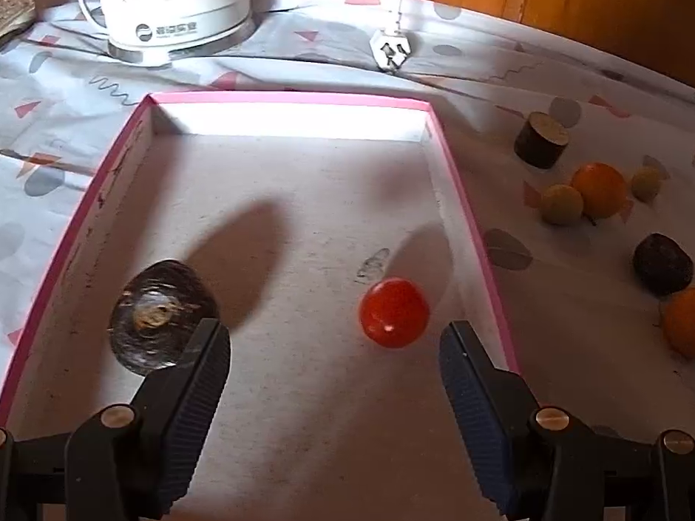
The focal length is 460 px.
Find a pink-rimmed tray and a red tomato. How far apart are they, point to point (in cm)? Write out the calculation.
Pink-rimmed tray: at (466, 229), depth ≈ 20.8 cm
Red tomato: at (392, 312), depth ≈ 17.5 cm
Gap across the image ≈ 5.0 cm
Depth gap = 20.8 - 17.5 = 3.3 cm
Distance = sqrt(gap across the image^2 + depth gap^2) = sqrt(5.0^2 + 3.3^2) = 6.0 cm
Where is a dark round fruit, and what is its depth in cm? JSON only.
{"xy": [160, 315], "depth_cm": 16.0}
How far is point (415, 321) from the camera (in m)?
0.176
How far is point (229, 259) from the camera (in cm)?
21.6
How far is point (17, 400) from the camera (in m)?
0.129
